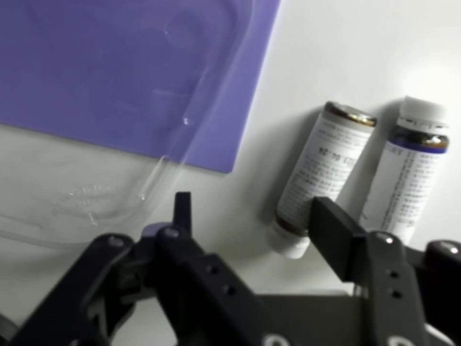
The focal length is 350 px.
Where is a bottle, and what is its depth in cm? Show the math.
Pixel: (342, 131)
Edges: (282, 254), (353, 108)
Apparent size = √((353 − 282)² + (254 − 108)²) = 162 px
Physical size ≈ 7.8 cm
Distance from the camera = focal length × physical size ÷ apparent size = 350 × 7.8 ÷ 162 = 16.9 cm
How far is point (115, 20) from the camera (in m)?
0.163
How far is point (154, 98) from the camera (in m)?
0.175
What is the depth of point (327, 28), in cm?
15.7
